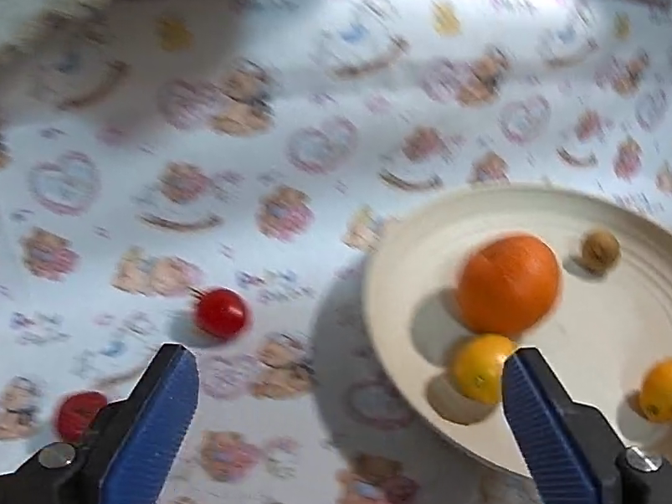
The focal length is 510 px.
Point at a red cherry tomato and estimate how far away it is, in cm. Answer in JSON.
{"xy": [220, 310], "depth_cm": 23.0}
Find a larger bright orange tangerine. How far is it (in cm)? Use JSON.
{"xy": [508, 287], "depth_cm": 20.7}
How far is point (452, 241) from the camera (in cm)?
27.7
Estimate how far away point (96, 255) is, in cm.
24.9
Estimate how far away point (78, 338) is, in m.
0.231
